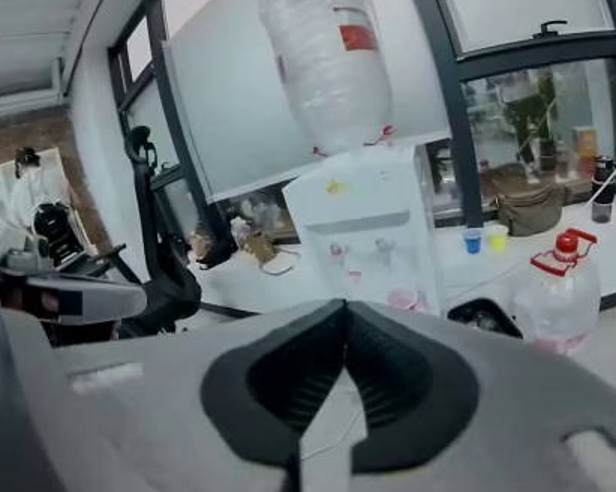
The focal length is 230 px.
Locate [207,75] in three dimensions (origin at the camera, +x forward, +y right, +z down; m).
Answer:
(1.134, -0.683, -1.028)

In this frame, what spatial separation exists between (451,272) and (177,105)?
1943 millimetres

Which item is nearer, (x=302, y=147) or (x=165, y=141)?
(x=302, y=147)

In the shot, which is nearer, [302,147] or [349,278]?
[349,278]

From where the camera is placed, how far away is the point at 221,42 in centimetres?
97.6

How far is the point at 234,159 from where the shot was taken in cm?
135.0

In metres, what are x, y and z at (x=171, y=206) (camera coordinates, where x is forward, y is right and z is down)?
(2.154, -1.396, -0.347)

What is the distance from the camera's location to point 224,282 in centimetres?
143.2

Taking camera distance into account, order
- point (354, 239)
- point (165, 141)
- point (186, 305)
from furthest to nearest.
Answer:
point (165, 141), point (186, 305), point (354, 239)

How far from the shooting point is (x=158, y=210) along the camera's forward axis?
2160mm

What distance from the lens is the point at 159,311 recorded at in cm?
94.2

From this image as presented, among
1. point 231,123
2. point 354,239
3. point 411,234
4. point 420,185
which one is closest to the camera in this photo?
point 420,185

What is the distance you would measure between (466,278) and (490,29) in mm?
997

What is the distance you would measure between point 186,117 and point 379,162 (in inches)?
64.33

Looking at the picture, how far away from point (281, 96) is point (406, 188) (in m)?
0.959

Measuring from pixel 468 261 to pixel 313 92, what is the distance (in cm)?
76.2

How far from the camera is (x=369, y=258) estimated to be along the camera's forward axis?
21.09 inches

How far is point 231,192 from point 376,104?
1291mm

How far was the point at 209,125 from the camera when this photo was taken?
1319 millimetres

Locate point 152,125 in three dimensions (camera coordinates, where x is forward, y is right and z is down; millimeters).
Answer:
(1611, -1396, -955)

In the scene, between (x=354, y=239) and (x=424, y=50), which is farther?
(x=424, y=50)

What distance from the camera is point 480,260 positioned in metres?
0.689

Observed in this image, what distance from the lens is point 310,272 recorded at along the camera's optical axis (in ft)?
3.536
